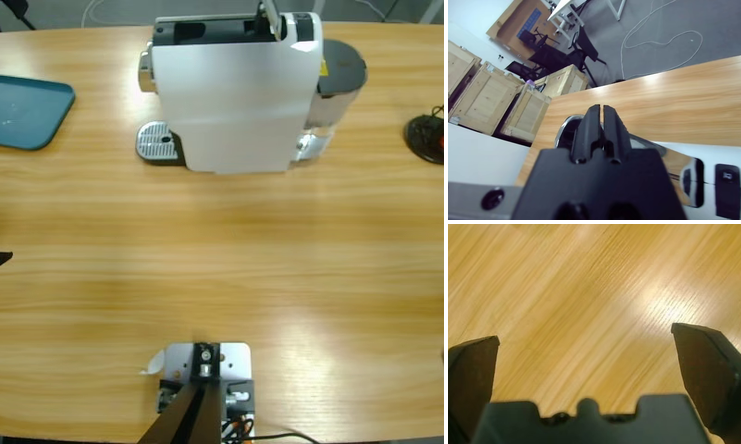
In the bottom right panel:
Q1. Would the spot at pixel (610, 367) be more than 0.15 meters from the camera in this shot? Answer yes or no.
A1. Yes

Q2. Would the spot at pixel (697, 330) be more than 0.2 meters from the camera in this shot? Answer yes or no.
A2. No

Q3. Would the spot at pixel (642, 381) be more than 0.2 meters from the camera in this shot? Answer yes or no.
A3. Yes

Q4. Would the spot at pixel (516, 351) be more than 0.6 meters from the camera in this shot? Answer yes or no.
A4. No

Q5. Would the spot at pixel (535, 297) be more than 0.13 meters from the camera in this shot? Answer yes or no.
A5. Yes

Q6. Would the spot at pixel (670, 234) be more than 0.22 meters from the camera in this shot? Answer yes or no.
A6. Yes

